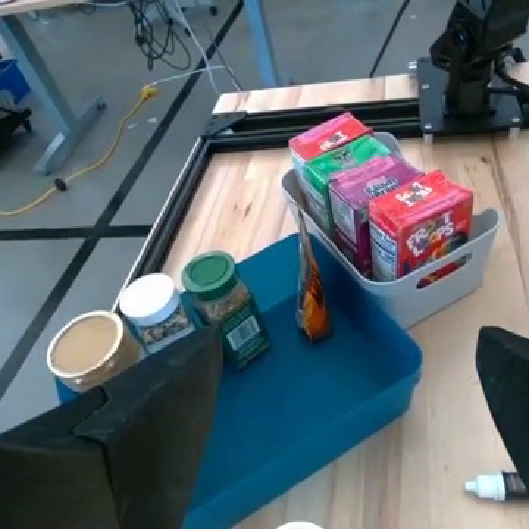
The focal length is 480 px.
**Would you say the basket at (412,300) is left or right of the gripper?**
The answer is right.

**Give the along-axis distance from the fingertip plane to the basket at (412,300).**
Around 0.276 meters forward.

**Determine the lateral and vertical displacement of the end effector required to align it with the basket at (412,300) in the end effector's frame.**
It's 0.076 meters right and 0.108 meters down in the gripper's frame.

